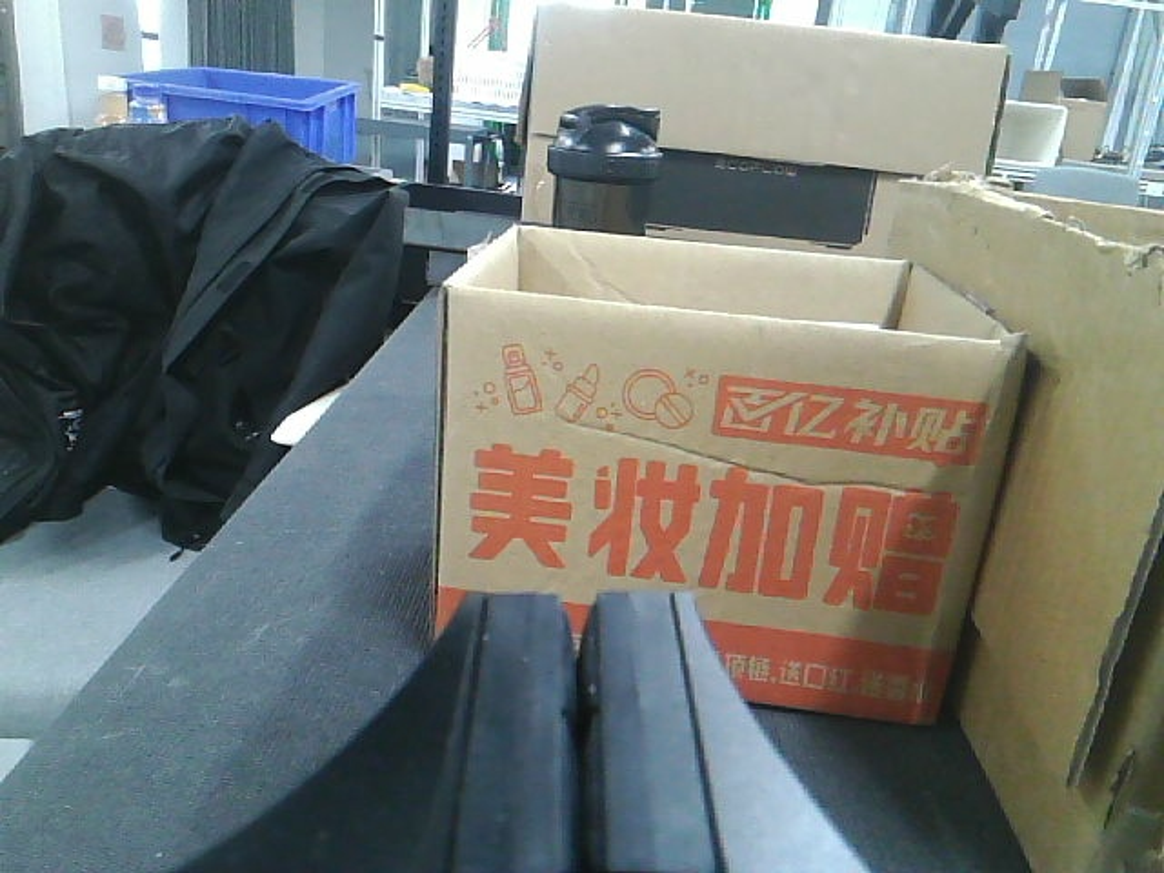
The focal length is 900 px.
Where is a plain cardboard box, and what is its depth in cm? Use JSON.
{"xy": [757, 428], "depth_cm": 31.0}
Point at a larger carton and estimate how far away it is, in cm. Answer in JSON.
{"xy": [793, 126], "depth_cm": 90.0}
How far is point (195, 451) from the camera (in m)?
0.983
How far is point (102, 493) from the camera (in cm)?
104.4
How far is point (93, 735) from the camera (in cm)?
30.6
